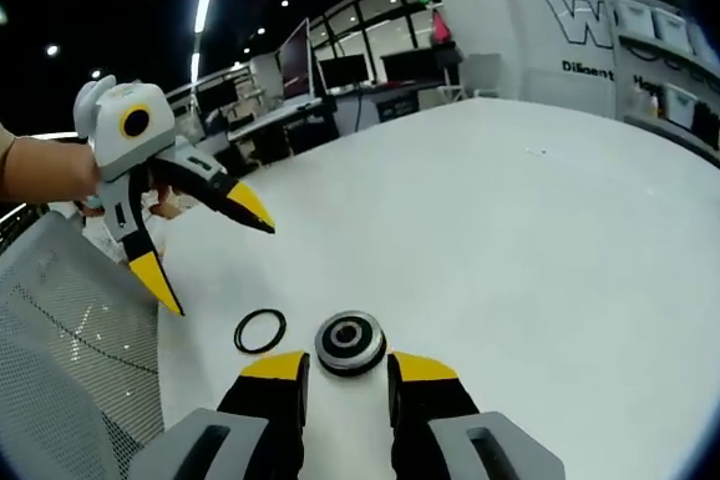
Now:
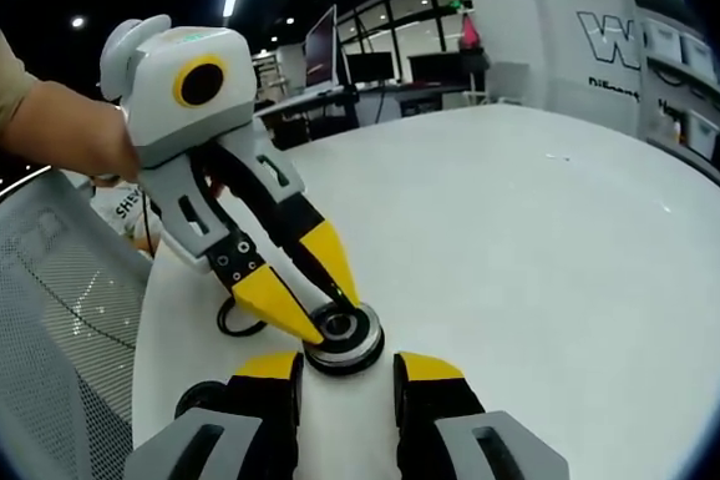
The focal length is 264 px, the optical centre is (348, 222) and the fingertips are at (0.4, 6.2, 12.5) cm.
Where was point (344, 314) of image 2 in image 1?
[350, 324]
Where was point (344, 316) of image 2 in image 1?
[350, 325]
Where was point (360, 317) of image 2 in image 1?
[364, 325]
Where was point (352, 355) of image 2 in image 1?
[358, 359]
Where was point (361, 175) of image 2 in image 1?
[347, 186]
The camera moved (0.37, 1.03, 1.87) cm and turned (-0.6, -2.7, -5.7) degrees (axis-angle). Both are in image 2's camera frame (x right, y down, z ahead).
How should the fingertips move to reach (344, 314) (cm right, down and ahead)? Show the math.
In image 1: (350, 324)
Lens distortion: small
Corrected for the turn = (350, 324) rotated by (0.6, 2.7, 5.7) degrees = (352, 321)
Shift in x = 352 − 344 = 8 px, too small to triangulate
Depth by eye ≈ 13.2 cm
Right of the camera ≈ -0.2 cm
Down from the camera ≈ 4.8 cm
Offset = (right, down, depth) − fingertips = (-0.2, 4.8, 13.2) − (0.4, 6.2, 12.5) = (-0.6, -1.4, 0.7) cm
Between the fingers? maybe
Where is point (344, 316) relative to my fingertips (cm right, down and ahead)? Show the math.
In image 1: (350, 325)
Lens distortion: small
Corrected for the turn = (350, 325) rotated by (0.6, 2.7, 5.7) degrees = (352, 322)
Shift in x = 352 − 344 = 8 px, too small to triangulate
Depth by eye ≈ 13.2 cm
Right of the camera ≈ -0.2 cm
Down from the camera ≈ 4.9 cm
Offset = (right, down, depth) − fingertips = (-0.2, 4.9, 13.2) − (0.4, 6.2, 12.5) = (-0.6, -1.3, 0.7) cm
Between the fingers? maybe
